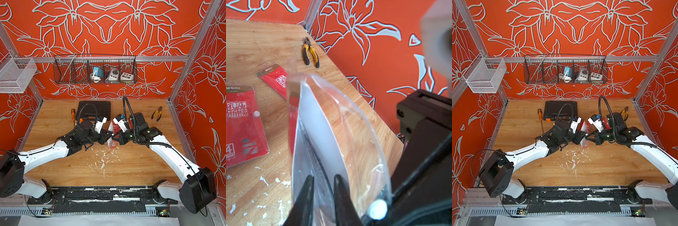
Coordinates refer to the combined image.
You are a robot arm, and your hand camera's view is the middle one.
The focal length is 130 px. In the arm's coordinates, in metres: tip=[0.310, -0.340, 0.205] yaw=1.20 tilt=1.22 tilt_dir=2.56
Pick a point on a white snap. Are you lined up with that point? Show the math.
White snap: pixel (377, 209)
Spot straight below the gripper: (271, 204)
Offset right in the picture ~ 0.025 m
Offset up in the picture ~ -0.016 m
Picture right, in the arm's axes = (cos(yaw), sin(yaw)) = (cos(1.20), sin(1.20)) = (0.362, 0.932)
Picture up, in the arm's axes = (-sin(yaw), cos(yaw)) = (-0.932, 0.362)
Move = offset right * picture right + offset up * picture up = 0.025 * (0.362, 0.932) + (-0.016) * (-0.932, 0.362) = (0.024, 0.018) m
Target = tip + move = (0.310, -0.340) + (0.024, 0.018) = (0.334, -0.322) m
Distance to move = sqrt(0.024**2 + 0.018**2) = 0.030 m
Lined up (within 0.02 m)? 0.030 >= 0.02, so no
